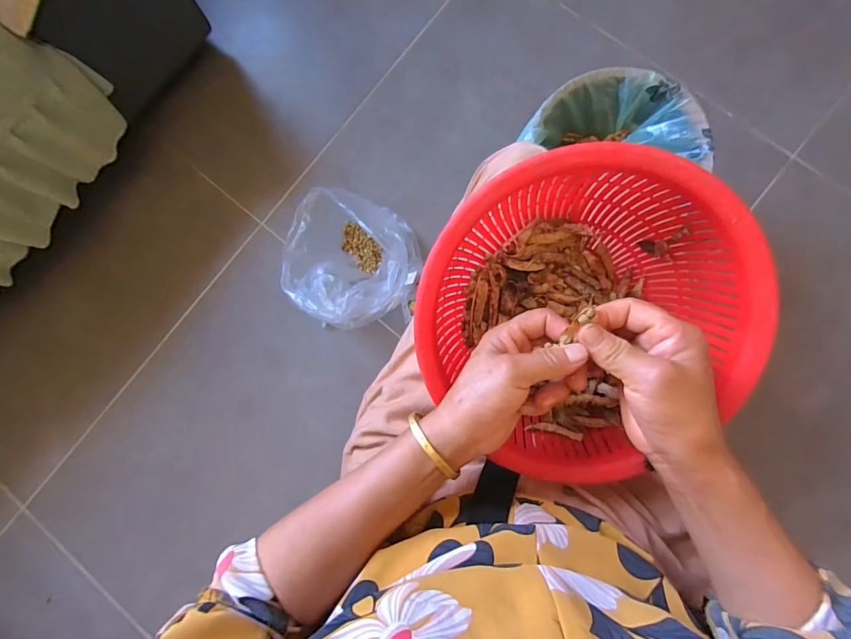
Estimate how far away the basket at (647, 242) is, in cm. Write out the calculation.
Edges: (413, 315), (778, 315)
True span ≈ 31.5 cm
Apparent span = 778 - 413 = 365 px
Focal length ≈ 390 px
Distance = focal length · true span / apparent span = 390 · 31.5 / 365 = 33.7 cm
